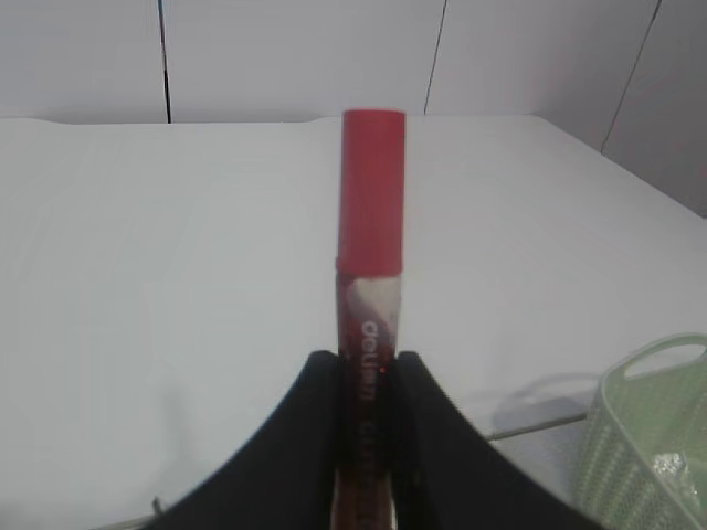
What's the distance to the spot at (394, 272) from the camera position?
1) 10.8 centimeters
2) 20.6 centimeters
1

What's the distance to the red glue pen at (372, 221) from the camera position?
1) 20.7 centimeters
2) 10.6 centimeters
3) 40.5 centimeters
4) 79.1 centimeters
2

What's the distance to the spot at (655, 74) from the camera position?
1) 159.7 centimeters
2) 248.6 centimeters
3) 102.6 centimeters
3

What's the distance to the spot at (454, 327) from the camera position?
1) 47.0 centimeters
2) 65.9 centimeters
1

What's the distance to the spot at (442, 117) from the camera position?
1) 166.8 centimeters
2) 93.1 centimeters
2

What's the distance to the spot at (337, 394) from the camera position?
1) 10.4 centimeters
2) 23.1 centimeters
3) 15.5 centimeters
1

